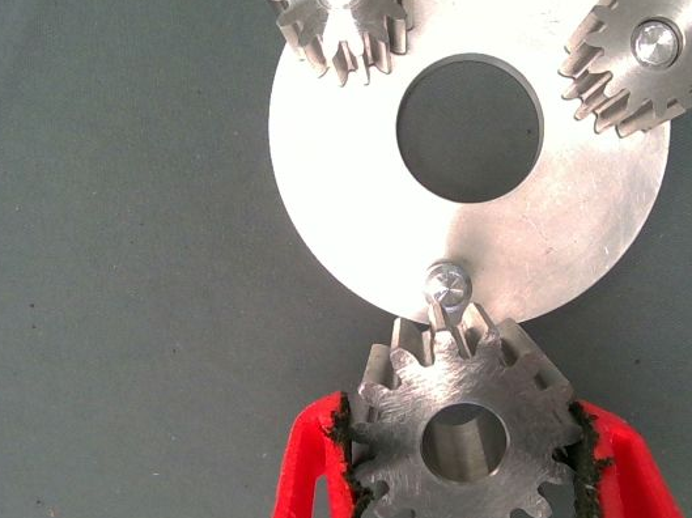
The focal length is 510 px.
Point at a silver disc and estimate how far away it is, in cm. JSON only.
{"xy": [535, 246], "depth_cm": 17.6}
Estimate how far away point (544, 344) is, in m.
0.182
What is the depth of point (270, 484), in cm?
18.6
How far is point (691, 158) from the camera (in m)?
0.179
